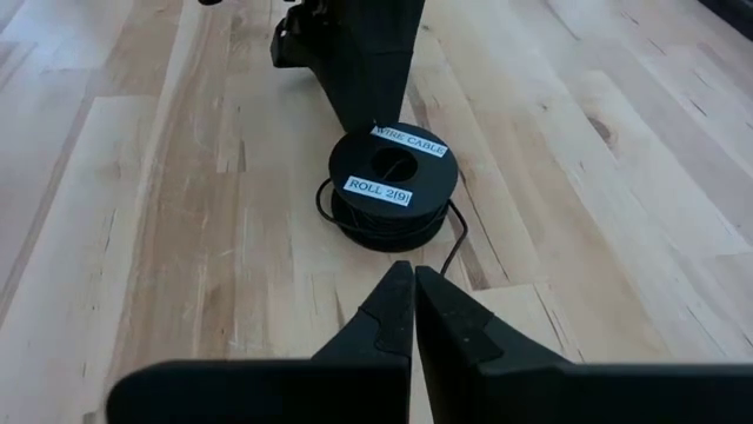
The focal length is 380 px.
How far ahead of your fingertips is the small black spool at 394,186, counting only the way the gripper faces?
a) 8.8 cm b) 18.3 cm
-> a)
